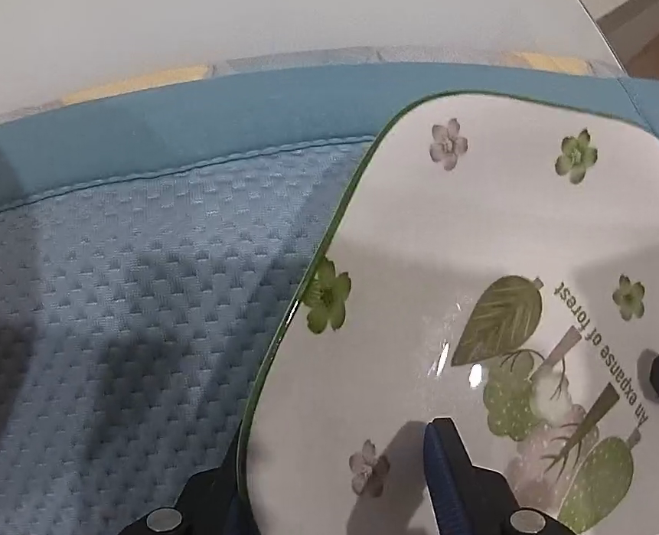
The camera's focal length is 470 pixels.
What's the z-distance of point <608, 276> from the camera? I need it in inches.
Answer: 5.7 in
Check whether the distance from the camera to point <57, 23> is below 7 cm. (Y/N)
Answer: N
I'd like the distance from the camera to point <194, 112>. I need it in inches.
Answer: 5.9 in
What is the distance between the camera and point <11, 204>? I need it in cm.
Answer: 13.0 cm
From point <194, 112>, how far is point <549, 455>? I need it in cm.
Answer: 16.3 cm
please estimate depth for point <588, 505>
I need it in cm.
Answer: 12.4 cm
